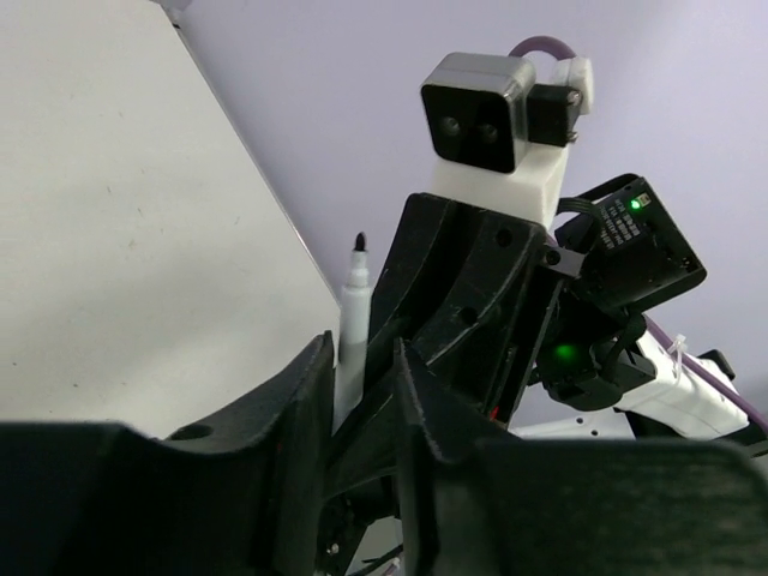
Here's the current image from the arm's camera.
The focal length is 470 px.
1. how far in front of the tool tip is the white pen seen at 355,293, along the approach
8 mm
